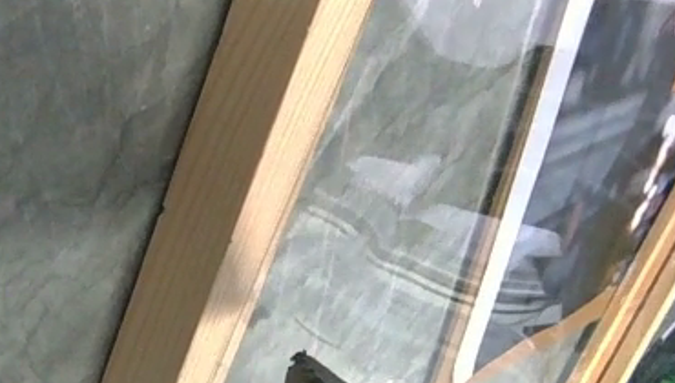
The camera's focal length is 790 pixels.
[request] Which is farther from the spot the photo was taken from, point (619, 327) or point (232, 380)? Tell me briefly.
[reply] Between point (619, 327) and point (232, 380), the object deeper in the scene is point (619, 327).
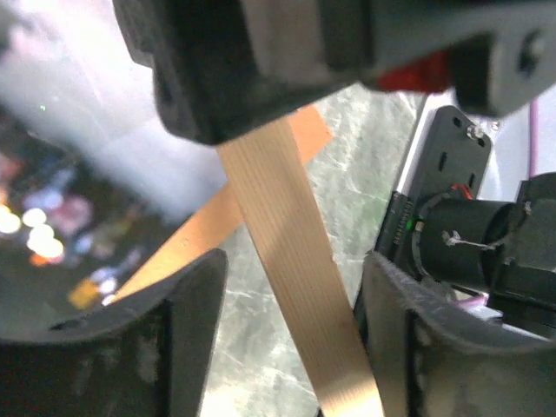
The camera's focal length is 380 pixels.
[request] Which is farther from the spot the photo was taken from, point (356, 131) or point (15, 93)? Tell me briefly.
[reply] Between point (356, 131) and point (15, 93), the object deeper in the scene is point (356, 131).
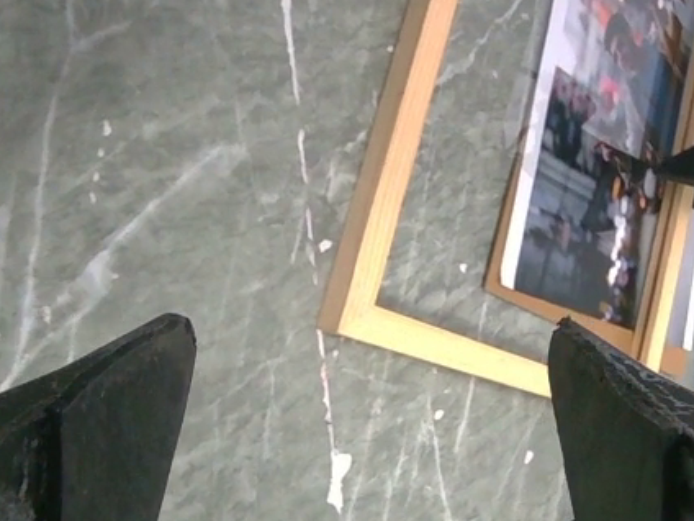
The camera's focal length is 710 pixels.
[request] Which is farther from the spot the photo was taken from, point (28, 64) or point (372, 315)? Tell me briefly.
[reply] Between point (28, 64) and point (372, 315), the object deeper in the scene is point (372, 315).
